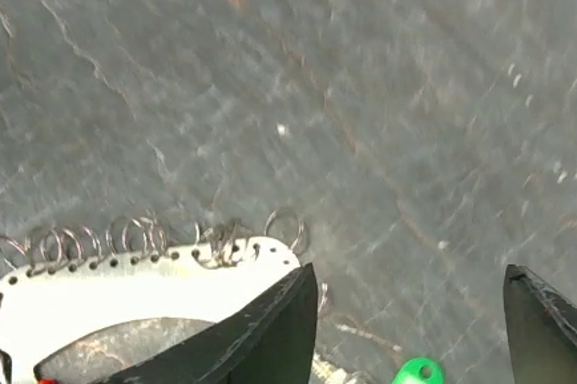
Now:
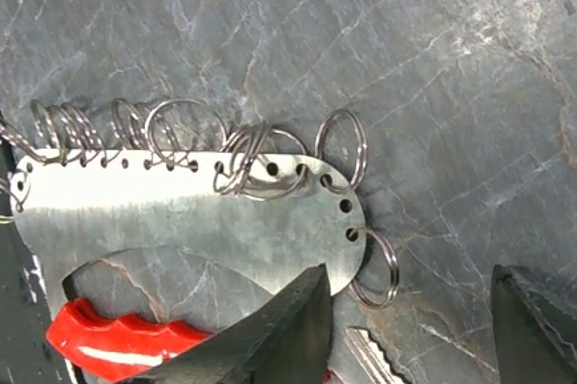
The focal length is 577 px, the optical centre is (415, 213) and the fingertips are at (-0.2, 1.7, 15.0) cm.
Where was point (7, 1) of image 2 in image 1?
[6, 169]
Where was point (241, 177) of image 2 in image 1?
[215, 256]
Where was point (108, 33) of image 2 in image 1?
[102, 184]
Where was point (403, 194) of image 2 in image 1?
[320, 252]
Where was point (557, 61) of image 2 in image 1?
[393, 178]
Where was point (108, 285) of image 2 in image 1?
[79, 362]
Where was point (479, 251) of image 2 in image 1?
[366, 275]
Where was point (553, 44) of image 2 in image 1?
[389, 171]
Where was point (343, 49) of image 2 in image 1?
[278, 182]
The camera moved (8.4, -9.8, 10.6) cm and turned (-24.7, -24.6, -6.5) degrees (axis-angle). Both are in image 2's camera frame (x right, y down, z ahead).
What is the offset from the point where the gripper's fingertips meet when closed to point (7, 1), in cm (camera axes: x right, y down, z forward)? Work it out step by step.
Same point in image 1: (6, 169)
Lens distortion: small
With the camera's turn undone = (6, 169) rotated by (24.7, 24.6, 6.5) degrees = (298, -108)
Disparity in x = 298 - 7 = 291 px
Pixels from centre = 298 - 415 = -117 px
Depth = (focal length * move right - pixels from centre * move ahead) / disparity = (577 * 8.4 - (-117) * 10.6) / 291 = (4846.8 - (-1240.2)) / 291 = 6087 / 291 = 20.9 cm
Right of the camera: about -15.0 cm
Down from the camera: about -7.8 cm
From the fingertips = (right, down, depth) - fingertips = (-15.0, -7.8, 20.9) - (-0.2, 1.7, 15.0) = (-14.8, -9.5, 5.9) cm
Between the fingers? no
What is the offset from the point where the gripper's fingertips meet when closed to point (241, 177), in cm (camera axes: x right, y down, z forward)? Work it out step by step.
Same point in image 1: (215, 256)
Lens distortion: small
With the camera's turn undone = (215, 256) rotated by (24.7, 24.6, 6.5) degrees = (480, -10)
Disparity in x = 480 - 241 = 239 px
Pixels from centre = 480 - 415 = 65 px
Depth = (focal length * move right - pixels from centre * move ahead) / disparity = (577 * 8.4 - 65 * 10.6) / 239 = (4846.8 - 689) / 239 = 4157.8 / 239 = 17.4 cm
Right of the camera = (x - centre x) * depth / focal length = (241 - 415) * 17.4 / 577 = -5.2 cm
Down from the camera = (y - centre y) * depth / focal length = (177 - 213) * 17.4 / 577 = -1.1 cm
From the fingertips = (right, down, depth) - fingertips = (-5.2, -1.1, 17.4) - (-0.2, 1.7, 15.0) = (-5.0, -2.8, 2.4) cm
Between the fingers? no
